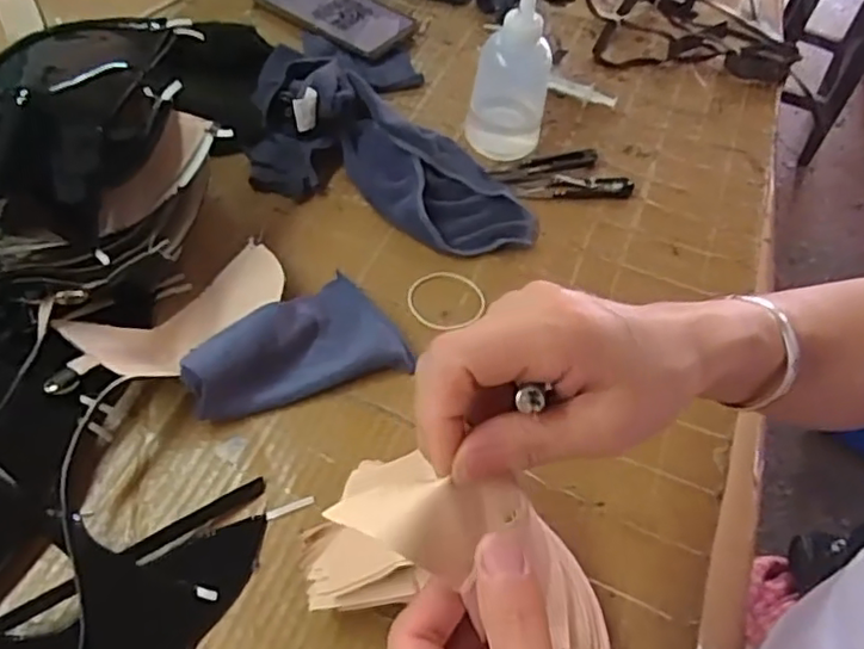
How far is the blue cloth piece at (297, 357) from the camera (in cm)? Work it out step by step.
Edges: (180, 378), (390, 319)
True size ≈ 14.5 cm
Size in the image = √((390 − 180)² + (378 − 319)²) = 218 px
Focal length ≈ 710 px
Depth = focal length × true size / size in the image = 710 × 14.5 / 218 = 47.2 cm
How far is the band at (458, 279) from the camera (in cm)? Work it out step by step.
Edges: (406, 302), (486, 302)
True size ≈ 6.0 cm
Size in the image = 486 − 406 = 80 px
Depth = focal length × true size / size in the image = 710 × 6.0 / 80 = 53.2 cm
